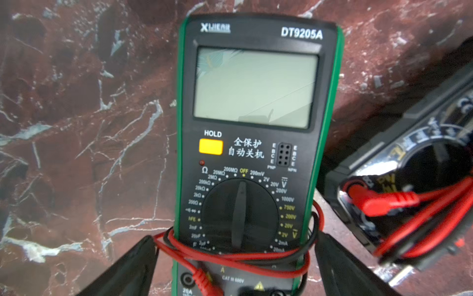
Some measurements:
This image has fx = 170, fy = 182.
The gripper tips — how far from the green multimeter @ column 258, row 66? 3.6 in
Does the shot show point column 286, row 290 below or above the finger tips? below
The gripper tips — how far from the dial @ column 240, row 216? 0.6 in
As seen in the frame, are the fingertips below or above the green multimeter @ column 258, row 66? below
